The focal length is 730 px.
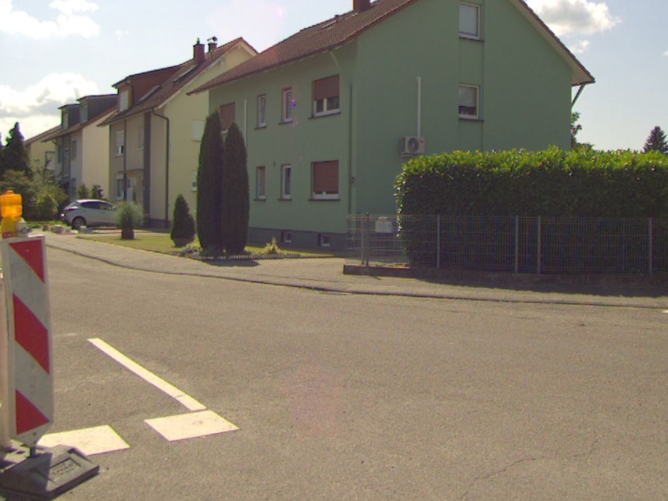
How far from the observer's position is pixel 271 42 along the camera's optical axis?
32726 millimetres

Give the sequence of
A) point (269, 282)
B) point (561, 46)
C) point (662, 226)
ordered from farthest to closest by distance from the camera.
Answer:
point (561, 46), point (662, 226), point (269, 282)

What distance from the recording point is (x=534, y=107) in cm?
2749

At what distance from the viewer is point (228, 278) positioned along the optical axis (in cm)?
1391

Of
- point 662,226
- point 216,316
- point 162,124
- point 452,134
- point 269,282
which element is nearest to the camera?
point 216,316

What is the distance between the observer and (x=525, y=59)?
2711 centimetres

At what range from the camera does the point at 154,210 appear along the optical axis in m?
39.6

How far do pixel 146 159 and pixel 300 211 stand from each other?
58.5 feet

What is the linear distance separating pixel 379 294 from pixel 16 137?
58410mm

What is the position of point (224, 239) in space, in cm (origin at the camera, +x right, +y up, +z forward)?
(-289, 29, 1920)

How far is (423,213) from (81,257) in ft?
27.8

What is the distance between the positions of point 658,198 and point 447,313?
7.06 meters

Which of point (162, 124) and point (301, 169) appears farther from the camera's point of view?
point (162, 124)

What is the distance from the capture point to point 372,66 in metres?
23.3

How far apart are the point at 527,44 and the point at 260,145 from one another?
34.9 ft

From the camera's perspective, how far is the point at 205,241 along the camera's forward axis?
1922 cm

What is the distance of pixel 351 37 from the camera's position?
23.0 m

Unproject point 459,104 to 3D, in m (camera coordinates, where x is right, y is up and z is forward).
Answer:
(4.45, 5.04, 26.13)

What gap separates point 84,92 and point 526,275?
4649cm

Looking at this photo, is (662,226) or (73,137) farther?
(73,137)

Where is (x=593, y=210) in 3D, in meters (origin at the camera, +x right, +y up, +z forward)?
(5.02, 0.76, 14.41)

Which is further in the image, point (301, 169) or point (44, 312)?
point (301, 169)

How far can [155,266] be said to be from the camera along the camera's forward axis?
16028 mm
